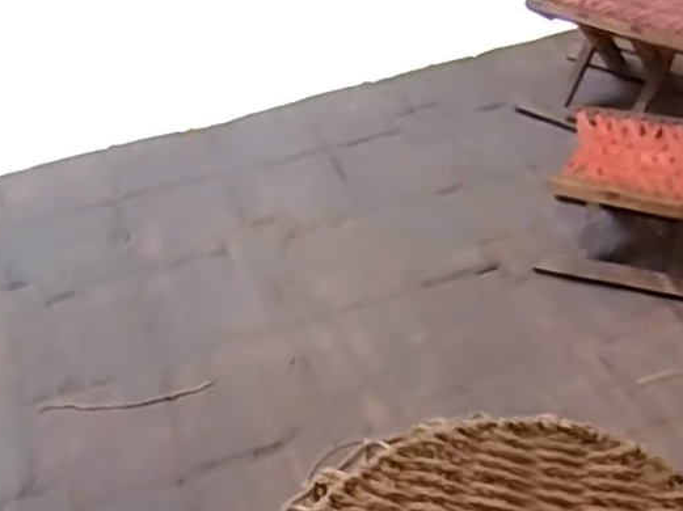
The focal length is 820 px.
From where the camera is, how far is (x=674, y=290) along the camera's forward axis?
1316mm

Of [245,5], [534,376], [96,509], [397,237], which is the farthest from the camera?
[245,5]

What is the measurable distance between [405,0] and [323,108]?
62.2 centimetres

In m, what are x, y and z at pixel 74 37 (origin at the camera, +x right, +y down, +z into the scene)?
(-0.720, -0.586, 2.216)

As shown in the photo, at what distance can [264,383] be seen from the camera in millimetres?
1188

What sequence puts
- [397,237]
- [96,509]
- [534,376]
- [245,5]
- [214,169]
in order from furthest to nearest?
[245,5], [214,169], [397,237], [534,376], [96,509]

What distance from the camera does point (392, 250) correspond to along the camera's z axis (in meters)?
1.403

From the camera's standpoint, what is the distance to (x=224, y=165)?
5.285ft

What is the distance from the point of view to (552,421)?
44.4 cm

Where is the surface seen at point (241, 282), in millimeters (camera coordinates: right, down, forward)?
(-167, 45, 1361)

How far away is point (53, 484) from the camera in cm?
106.7

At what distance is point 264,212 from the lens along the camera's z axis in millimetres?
1515

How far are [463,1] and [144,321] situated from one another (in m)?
1.319

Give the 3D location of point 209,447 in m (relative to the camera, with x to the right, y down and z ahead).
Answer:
(-0.180, 0.261, 1.094)

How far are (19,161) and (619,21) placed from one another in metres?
1.213

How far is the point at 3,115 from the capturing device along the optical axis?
1.775 m

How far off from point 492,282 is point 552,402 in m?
0.266

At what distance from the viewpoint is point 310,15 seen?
7.221 feet

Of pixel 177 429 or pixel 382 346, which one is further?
pixel 382 346

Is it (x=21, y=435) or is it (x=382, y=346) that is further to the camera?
(x=382, y=346)

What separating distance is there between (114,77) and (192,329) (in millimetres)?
1024

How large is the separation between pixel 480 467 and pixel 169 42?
1949 millimetres
